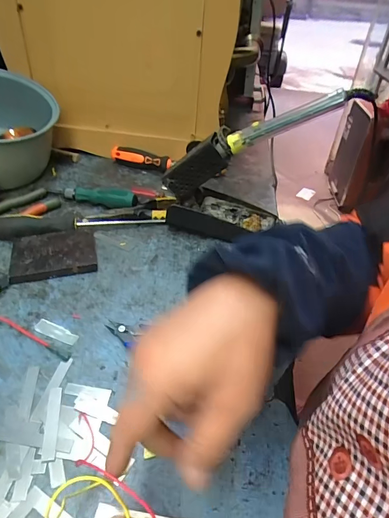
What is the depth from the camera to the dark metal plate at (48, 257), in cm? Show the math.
Edge pixels: (10, 263), (96, 250)
Physical size parallel to the image plane ≈ 11.5 cm
Size in the image = sqrt((96 - 10)^2 + (263 - 250)^2) = 87 px
Focal length ≈ 370 px
Distance from the camera = focal length * physical size / size in the image = 370 * 11.5 / 87 = 48.9 cm
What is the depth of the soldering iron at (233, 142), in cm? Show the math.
Edge pixels: (166, 188), (359, 87)
Physical size parallel to the image plane ≈ 27.7 cm
Size in the image = sqrt((359 - 166)^2 + (188 - 87)^2) = 218 px
Distance from the camera = focal length * physical size / size in the image = 370 * 27.7 / 218 = 47.0 cm
